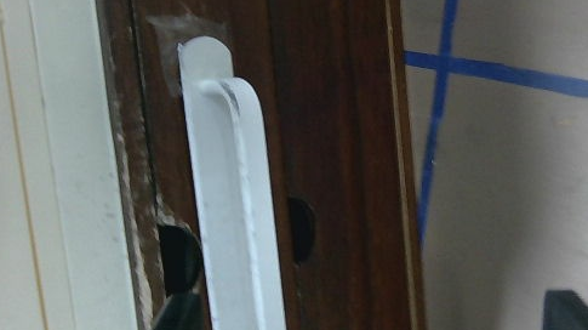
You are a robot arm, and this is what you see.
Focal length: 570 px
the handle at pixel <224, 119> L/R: Left
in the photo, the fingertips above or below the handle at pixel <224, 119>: Below
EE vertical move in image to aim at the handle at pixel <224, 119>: Up
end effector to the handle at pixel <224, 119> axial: 13.4 cm
